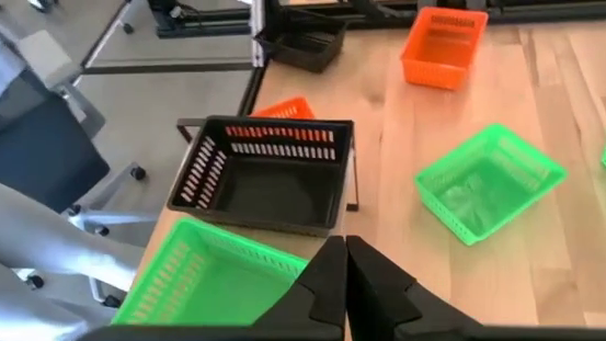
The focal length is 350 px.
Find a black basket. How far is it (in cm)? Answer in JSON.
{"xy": [260, 180], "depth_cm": 38.9}
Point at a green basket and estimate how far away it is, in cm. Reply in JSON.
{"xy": [494, 175], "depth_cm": 50.5}
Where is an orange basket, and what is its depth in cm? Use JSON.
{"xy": [447, 29], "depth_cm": 66.1}
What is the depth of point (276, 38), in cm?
74.0
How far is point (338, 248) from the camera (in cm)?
9.7
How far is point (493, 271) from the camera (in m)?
0.438
